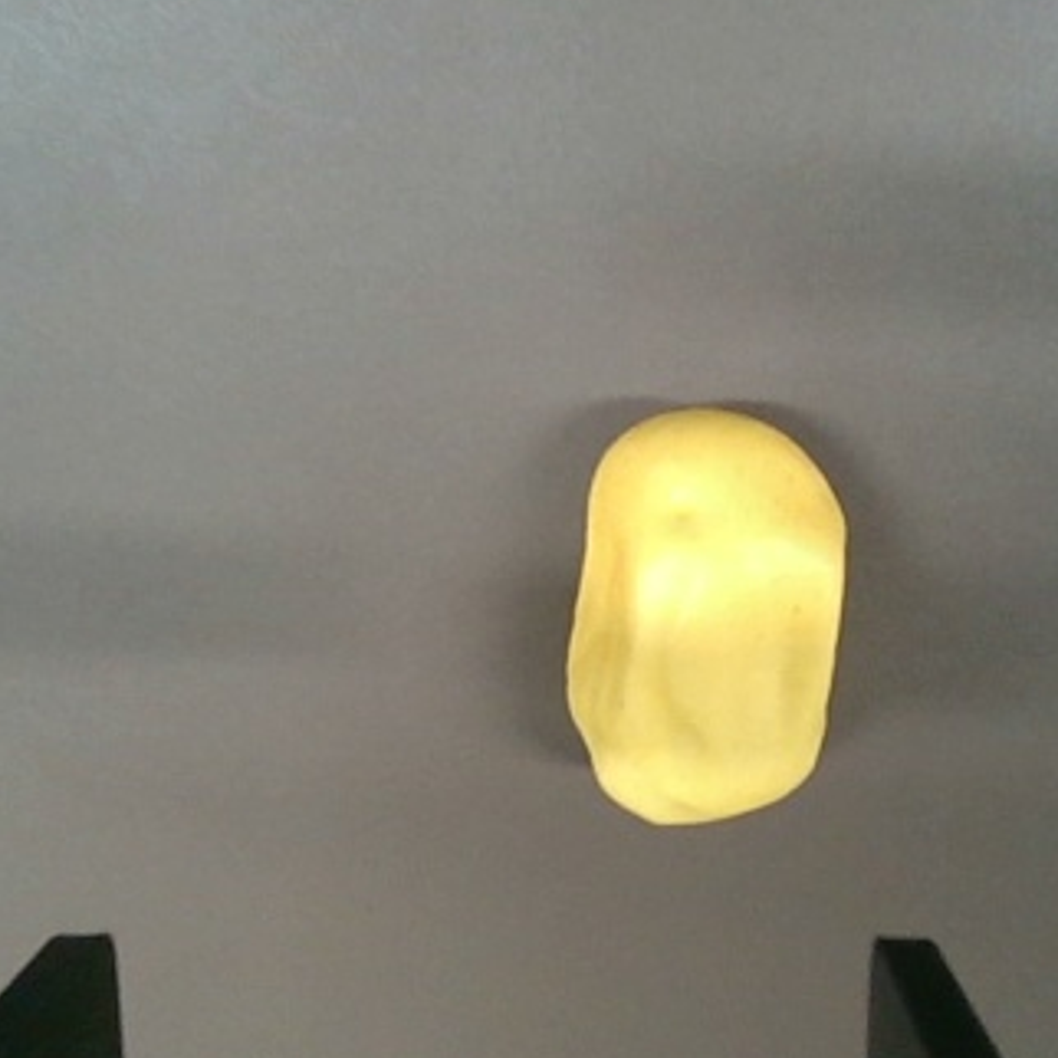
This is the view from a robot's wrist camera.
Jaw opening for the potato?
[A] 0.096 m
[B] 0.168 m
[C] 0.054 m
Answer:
[C] 0.054 m
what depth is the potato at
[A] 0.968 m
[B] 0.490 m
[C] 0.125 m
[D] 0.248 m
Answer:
[D] 0.248 m
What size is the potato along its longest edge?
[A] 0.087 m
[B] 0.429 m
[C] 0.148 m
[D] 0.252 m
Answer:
[A] 0.087 m
